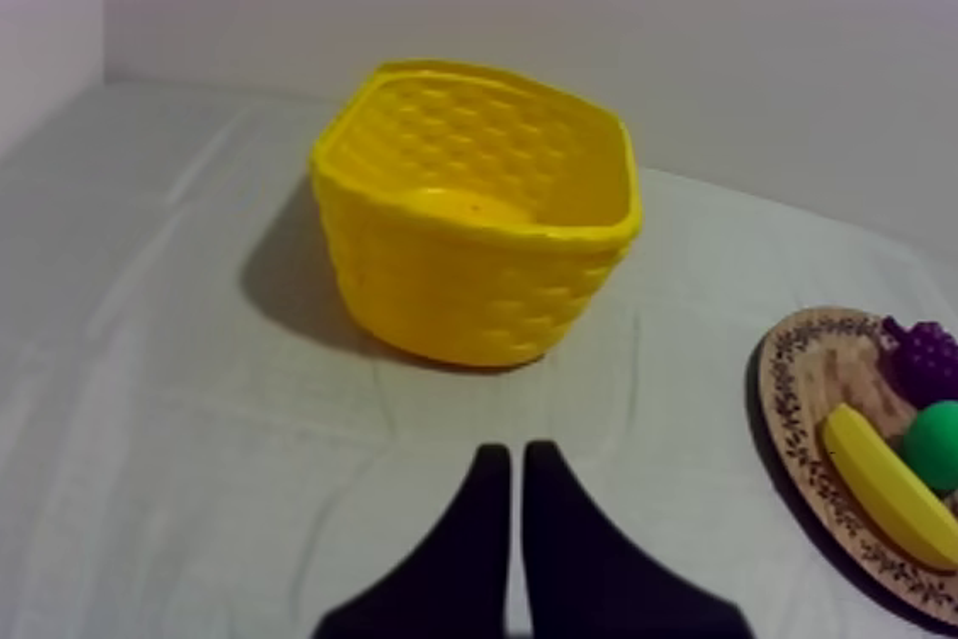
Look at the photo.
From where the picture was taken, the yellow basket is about 545 mm away.
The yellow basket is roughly 174 mm across.
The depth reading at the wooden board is 492 mm.
